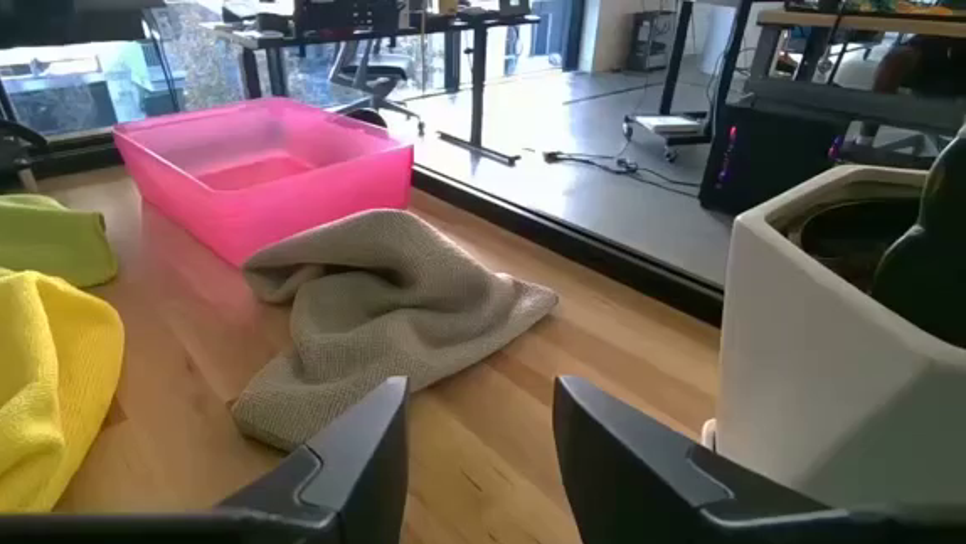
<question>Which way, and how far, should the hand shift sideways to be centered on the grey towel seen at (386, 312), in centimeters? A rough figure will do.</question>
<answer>4 cm left</answer>
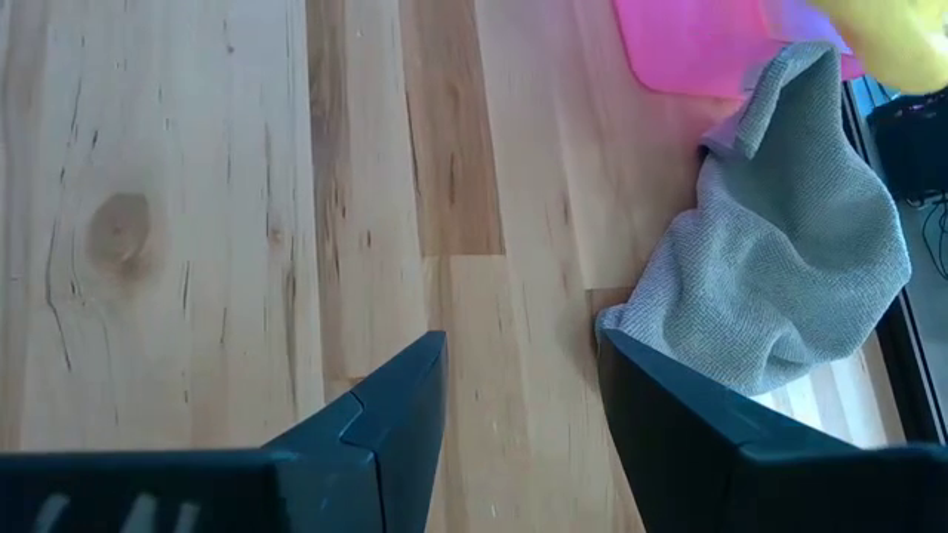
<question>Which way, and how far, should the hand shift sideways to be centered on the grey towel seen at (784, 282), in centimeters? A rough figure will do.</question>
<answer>16 cm right</answer>
